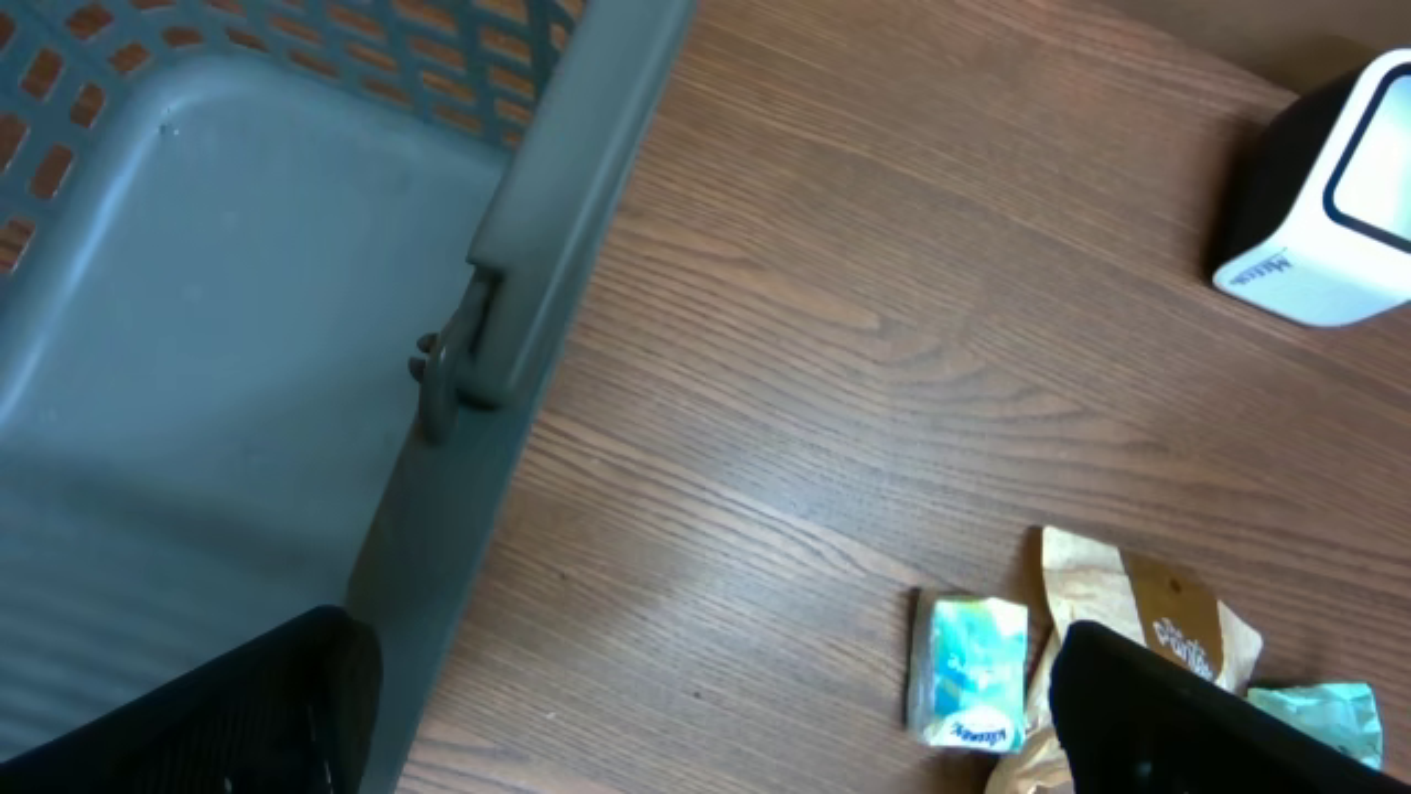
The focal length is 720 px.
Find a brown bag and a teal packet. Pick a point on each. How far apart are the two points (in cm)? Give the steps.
Brown bag: pixel (1147, 618), depth: about 35.9 cm
Teal packet: pixel (975, 669), depth: about 35.1 cm
Difference in the image plane: about 9.3 cm
Depth difference = 35.9 - 35.1 = 0.8 cm
Distance = sqrt(difference in the image plane^2 + depth difference^2) = sqrt(9.3^2 + 0.8^2) = 9.3 cm
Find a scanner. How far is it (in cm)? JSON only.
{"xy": [1334, 188], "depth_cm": 37.3}
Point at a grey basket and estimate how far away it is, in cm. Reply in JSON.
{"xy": [265, 287], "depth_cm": 34.0}
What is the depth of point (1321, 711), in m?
0.377
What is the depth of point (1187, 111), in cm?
44.8
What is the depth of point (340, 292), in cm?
34.5
